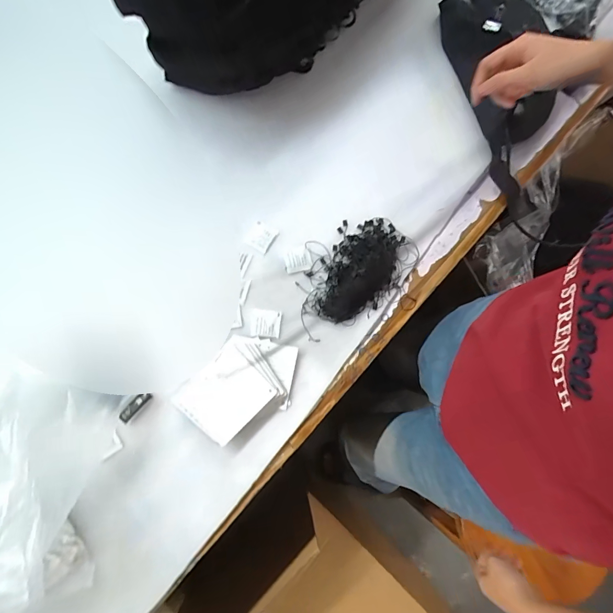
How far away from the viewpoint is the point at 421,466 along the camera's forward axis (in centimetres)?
52.1

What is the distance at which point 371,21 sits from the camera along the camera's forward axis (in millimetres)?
616

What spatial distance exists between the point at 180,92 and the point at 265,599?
0.878 m

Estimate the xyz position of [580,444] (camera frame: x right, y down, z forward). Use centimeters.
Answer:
(18.3, 9.2, 23.2)

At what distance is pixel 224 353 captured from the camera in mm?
502

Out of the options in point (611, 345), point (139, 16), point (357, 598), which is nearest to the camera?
point (611, 345)

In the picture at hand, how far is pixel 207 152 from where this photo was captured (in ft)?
2.228

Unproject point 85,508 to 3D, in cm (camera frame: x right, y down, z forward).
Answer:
(-30.1, 27.6, 47.5)

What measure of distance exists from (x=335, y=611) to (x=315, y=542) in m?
0.323

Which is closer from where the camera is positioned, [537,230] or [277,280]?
[277,280]

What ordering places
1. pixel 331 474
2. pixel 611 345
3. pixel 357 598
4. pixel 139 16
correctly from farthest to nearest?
pixel 331 474
pixel 357 598
pixel 139 16
pixel 611 345

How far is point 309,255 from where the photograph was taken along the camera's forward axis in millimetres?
536

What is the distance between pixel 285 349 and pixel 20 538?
34.1 cm

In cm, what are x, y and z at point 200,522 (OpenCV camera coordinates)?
(-14.7, 29.8, 48.1)

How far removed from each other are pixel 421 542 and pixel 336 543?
47.7cm

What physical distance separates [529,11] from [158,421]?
2.800 feet

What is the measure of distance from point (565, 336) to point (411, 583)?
3.885 ft

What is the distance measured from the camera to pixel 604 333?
0.214 m

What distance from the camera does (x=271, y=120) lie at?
2.023 ft

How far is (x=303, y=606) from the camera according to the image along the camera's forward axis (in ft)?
2.593

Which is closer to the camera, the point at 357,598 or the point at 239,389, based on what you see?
the point at 239,389

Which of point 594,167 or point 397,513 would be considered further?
point 397,513

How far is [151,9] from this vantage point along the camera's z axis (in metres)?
0.443
